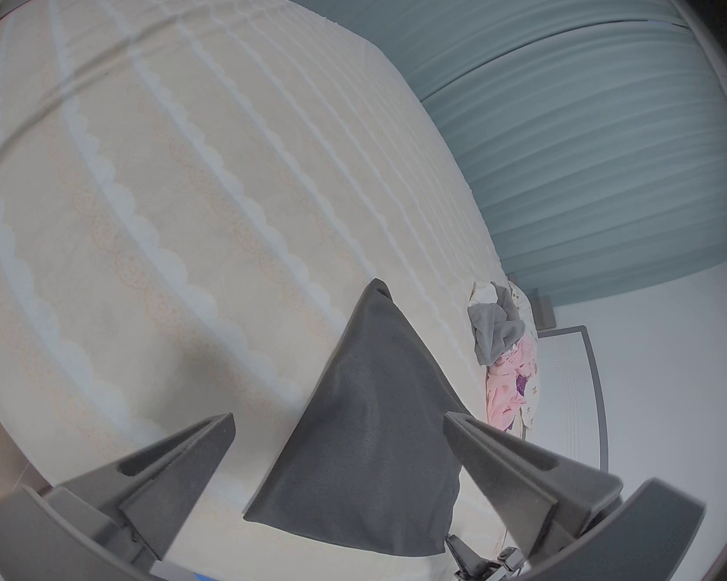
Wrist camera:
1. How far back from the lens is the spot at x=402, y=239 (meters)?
0.327 m
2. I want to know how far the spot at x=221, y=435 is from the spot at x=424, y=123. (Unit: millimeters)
1066 mm
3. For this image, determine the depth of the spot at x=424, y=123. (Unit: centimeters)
78.9 cm
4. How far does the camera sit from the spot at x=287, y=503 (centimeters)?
10.8 cm
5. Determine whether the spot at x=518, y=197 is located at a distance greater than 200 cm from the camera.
No
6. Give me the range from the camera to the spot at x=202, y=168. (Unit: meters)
0.134 m
